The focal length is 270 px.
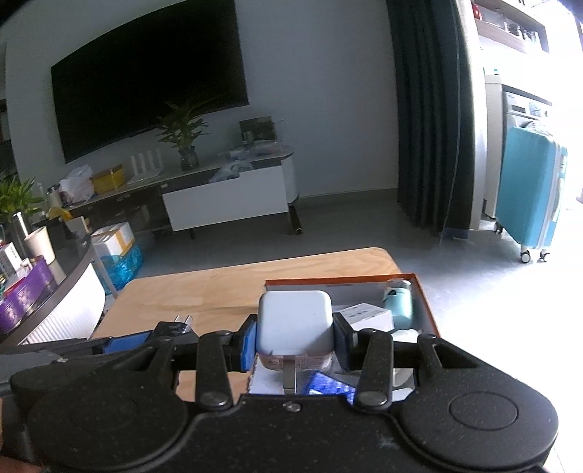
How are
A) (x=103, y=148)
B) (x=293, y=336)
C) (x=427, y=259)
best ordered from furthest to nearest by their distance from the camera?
(x=103, y=148) → (x=427, y=259) → (x=293, y=336)

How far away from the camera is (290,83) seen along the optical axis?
134.1 cm

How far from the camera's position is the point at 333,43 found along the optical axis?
121.4cm

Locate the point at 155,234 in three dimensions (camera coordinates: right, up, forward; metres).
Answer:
(-0.921, 0.136, 1.640)

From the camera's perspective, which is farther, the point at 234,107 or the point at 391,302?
the point at 234,107

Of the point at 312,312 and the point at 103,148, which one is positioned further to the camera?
the point at 103,148

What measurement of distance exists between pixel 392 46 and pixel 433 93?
1.517 ft

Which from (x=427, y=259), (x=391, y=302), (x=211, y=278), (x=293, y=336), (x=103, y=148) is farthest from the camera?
(x=103, y=148)

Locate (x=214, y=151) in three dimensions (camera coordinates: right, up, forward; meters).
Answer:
(-0.478, 0.624, 1.512)

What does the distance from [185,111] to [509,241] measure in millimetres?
1854

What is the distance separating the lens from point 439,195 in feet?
3.80

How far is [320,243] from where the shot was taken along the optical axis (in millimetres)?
1335

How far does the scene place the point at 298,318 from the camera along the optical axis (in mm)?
114

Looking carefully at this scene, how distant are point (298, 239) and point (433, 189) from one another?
752 millimetres

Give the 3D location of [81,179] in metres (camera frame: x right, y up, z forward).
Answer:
(-1.300, 0.462, 1.240)

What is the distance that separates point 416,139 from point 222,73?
1.12m

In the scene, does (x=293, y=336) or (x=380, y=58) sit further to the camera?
(x=380, y=58)

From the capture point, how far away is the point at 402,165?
148.5 centimetres

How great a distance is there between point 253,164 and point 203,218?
0.36m

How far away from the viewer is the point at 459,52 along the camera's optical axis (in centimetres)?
75.3

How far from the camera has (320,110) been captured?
143.2cm

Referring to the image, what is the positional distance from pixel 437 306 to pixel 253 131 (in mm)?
1288

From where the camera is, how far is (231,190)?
4.018 feet
